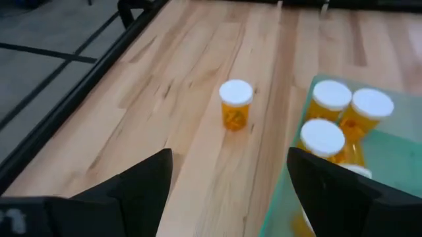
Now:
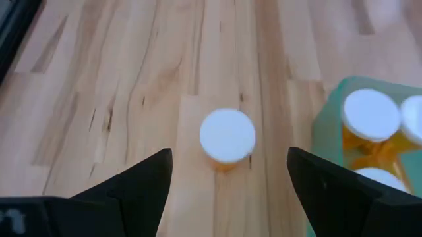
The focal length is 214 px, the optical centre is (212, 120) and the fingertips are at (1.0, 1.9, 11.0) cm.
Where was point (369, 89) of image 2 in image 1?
[332, 80]
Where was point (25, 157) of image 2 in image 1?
[114, 103]
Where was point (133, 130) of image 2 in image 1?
[180, 99]
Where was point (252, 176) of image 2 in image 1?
[251, 138]
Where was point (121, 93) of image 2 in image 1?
[178, 78]
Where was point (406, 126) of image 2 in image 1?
[354, 102]
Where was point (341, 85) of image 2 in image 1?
[314, 78]
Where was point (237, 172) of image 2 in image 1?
[241, 133]
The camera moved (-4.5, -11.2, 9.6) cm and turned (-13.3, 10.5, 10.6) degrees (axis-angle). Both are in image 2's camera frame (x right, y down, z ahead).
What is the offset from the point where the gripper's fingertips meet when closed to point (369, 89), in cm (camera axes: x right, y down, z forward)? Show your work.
Match in image 1: (332, 80)
Lens distortion: small
Without the rotation = (332, 80) rotated by (13.3, -10.5, -10.6) degrees = (279, 12)
Parallax in x = 279 − 369 = -90 px
Pixels from centre = 279 − 212 = 67 px
Depth = (focal length × move right − pixels from centre × move ahead) ÷ parallax = (214 × (-4.5) − 67 × 9.6) ÷ (-90) = (-963 − 643.2) ÷ (-90) = -1606.2 ÷ (-90) = 17.8 cm
Right of the camera ≈ 13.2 cm
Down from the camera ≈ -2.7 cm
Offset = (right, down, depth) − fingertips = (13.2, -2.7, 17.8) − (1.0, 1.9, 11.0) = (12.2, -4.6, 6.8) cm
Between the fingers? no
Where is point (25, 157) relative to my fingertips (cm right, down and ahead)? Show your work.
Match in image 1: (114, 103)
Lens distortion: small
Without the rotation = (114, 103) rotated by (13.3, -10.5, -10.6) degrees = (50, 72)
Parallax in y = 72 − 157 = -85 px
Pixels from centre = 72 − 120 = -48 px
Depth = (focal length × move down − pixels from centre × move ahead) ÷ parallax = (214 × (-11.2) − (-48) × 9.6) ÷ (-85) = (-2396.8 − (-460.8)) ÷ (-85) = -1936 ÷ (-85) = 22.8 cm
Right of the camera ≈ -20.2 cm
Down from the camera ≈ 3.9 cm
Offset = (right, down, depth) − fingertips = (-20.2, 3.9, 22.8) − (1.0, 1.9, 11.0) = (-21.2, 2.0, 11.8) cm
Between the fingers? no
